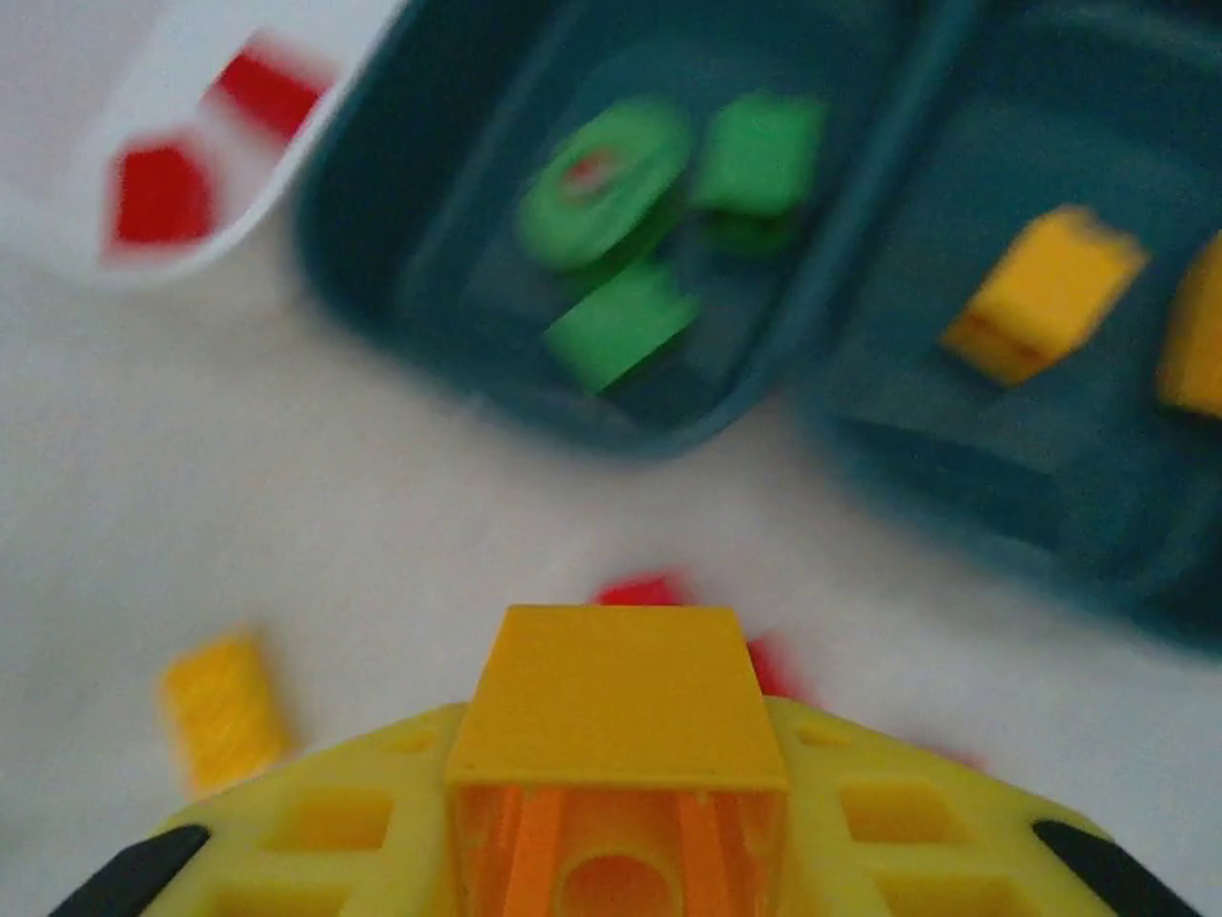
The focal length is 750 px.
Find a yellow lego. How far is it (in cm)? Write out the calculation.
Position in the image: (1062, 276)
Edge pixels: (1000, 263), (1090, 333)
Apparent span = √((1090 - 1000)² + (333 - 263)²) = 114 px
True span ≈ 3.5 cm
Distance from the camera = focal length · true span / apparent span = 750 · 3.5 / 114 = 23.0 cm
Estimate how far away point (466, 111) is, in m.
0.29
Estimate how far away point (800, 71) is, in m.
0.30
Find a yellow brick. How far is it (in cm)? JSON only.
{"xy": [1190, 377], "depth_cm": 24.0}
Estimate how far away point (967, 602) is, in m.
0.25
